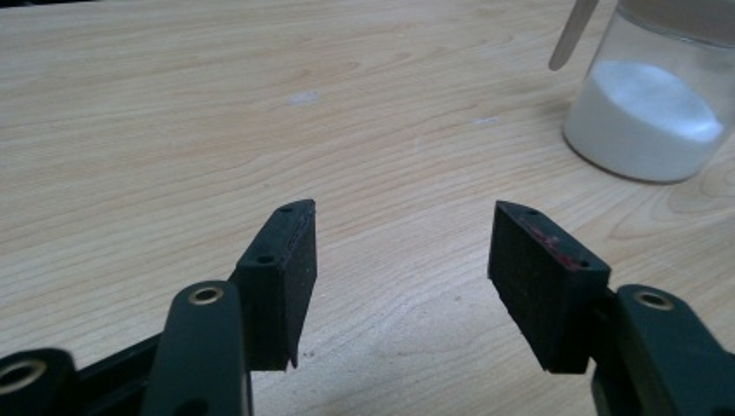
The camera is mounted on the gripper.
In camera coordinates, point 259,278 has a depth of 7.2 centimetres.
